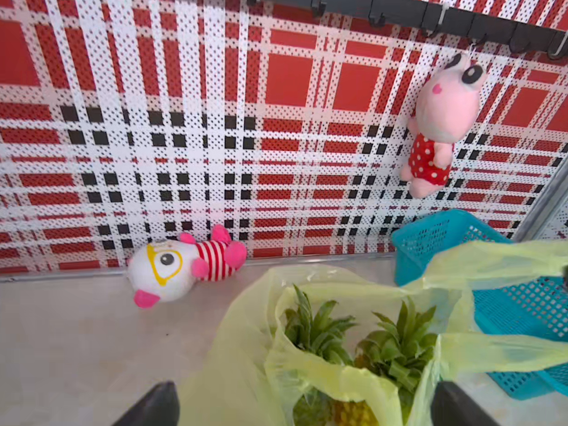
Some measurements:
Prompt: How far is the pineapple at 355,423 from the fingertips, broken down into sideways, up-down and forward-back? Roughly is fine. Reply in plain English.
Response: In gripper coordinates, the offset from the fingertips to the pineapple at 355,423 is 6 cm to the right, 28 cm down and 17 cm forward.

